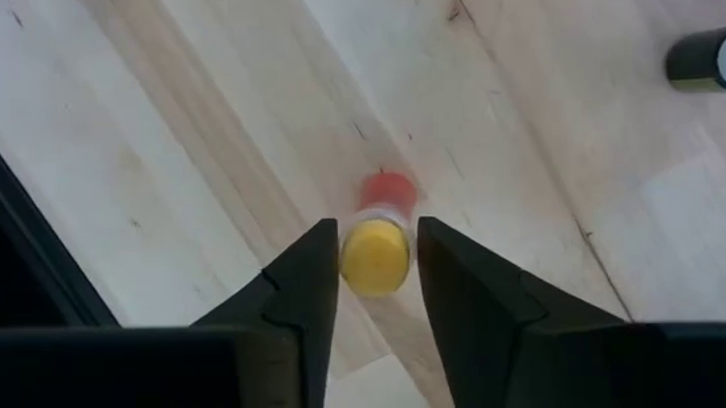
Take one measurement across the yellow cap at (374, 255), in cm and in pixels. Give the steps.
Physical size ≈ 1.7 cm
Opposite edges: (374, 220), (374, 296)
Size in the image = 296 - 220 = 76 px
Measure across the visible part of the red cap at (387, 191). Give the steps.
Physical size ≈ 2.0 cm
Opposite edges: (363, 187), (417, 198)
Size in the image = sqrt((417 - 363)^2 + (198 - 187)^2) = 55 px
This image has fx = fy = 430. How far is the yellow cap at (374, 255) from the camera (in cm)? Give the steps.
Distance from the camera = focal length * physical size / size in the image = 430 * 1.7 / 76 = 9.6 cm
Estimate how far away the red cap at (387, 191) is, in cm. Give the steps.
Distance from the camera = focal length * physical size / size in the image = 430 * 2.0 / 55 = 15.6 cm
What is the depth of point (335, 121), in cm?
15.6
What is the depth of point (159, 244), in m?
0.17
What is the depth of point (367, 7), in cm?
14.8
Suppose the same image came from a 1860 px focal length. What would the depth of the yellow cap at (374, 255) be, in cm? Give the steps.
Distance from the camera = focal length * physical size / size in the image = 1860 * 1.7 / 76 = 41.6 cm
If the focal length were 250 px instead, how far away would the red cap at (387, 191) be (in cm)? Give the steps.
Distance from the camera = focal length * physical size / size in the image = 250 * 2.0 / 55 = 9.1 cm
